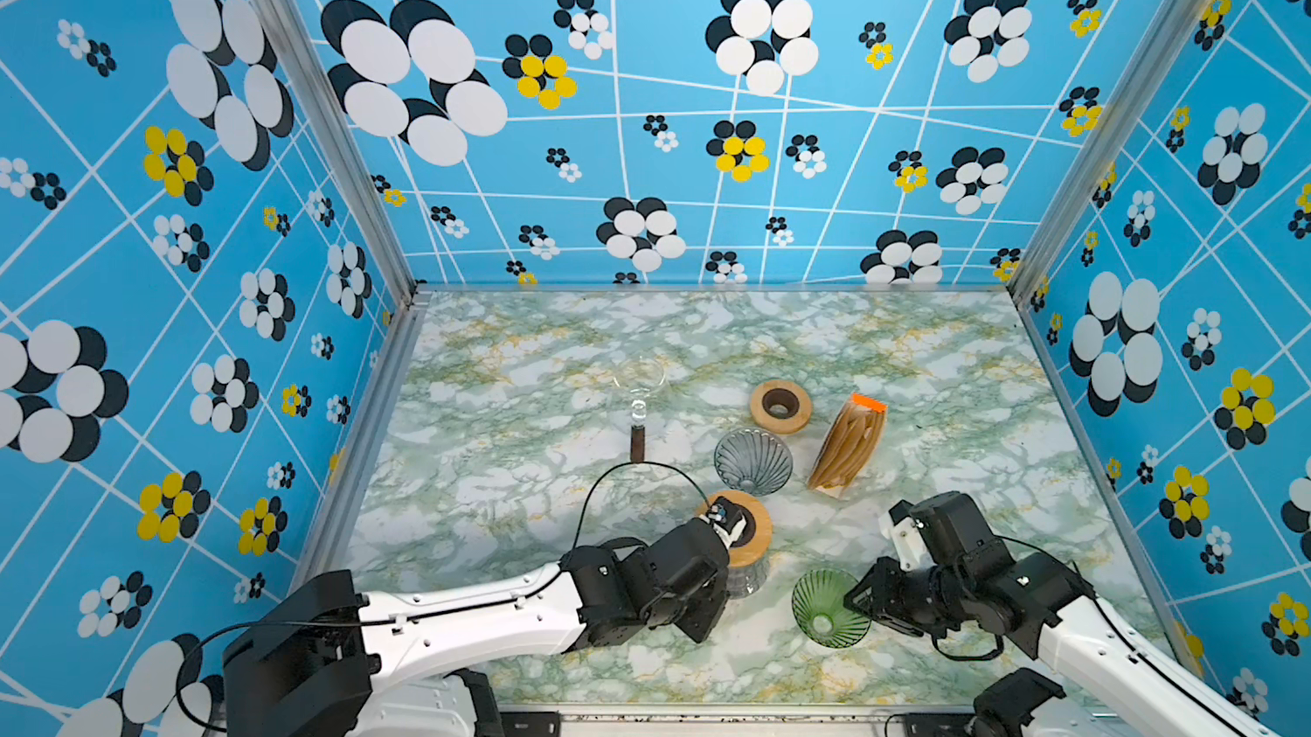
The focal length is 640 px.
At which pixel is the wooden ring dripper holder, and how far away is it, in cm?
(743, 557), 79.4 cm
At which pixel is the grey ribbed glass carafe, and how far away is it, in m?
(740, 580), 0.838 m
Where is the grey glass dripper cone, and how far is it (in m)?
(752, 462), 0.949 m
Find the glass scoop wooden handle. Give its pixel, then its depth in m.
(638, 435), 0.945 m
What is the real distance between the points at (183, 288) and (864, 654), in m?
0.923
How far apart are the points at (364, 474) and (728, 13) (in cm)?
87.2
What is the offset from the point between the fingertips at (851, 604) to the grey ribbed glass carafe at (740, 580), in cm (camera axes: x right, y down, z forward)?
-13.6, -1.8, 3.1
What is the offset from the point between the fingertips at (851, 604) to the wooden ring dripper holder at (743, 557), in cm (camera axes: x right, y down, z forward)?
-13.8, -6.4, -1.4
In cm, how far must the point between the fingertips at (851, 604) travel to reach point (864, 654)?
7.5
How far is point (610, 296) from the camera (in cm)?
122.7
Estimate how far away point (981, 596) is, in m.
0.605
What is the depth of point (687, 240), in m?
1.189
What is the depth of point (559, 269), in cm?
124.2
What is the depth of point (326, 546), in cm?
94.5
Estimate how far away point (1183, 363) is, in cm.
87.8
